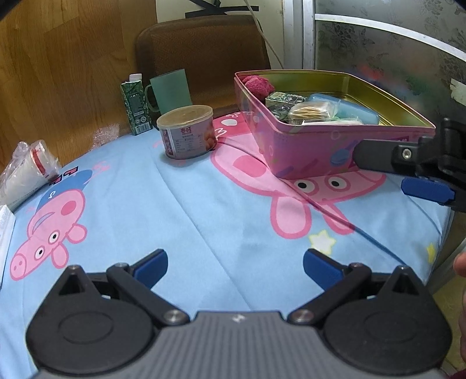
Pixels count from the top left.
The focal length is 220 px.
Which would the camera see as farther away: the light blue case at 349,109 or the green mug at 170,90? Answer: I'd go with the green mug.
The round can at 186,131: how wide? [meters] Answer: Just about 0.077 meters.
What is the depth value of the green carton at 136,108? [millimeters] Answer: Its depth is about 394 millimeters.
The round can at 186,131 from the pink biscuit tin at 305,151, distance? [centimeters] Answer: I get 15.8 centimeters.
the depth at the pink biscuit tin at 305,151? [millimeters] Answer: It's about 231 millimeters away.
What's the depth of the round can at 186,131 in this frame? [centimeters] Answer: The depth is 27.9 centimeters.
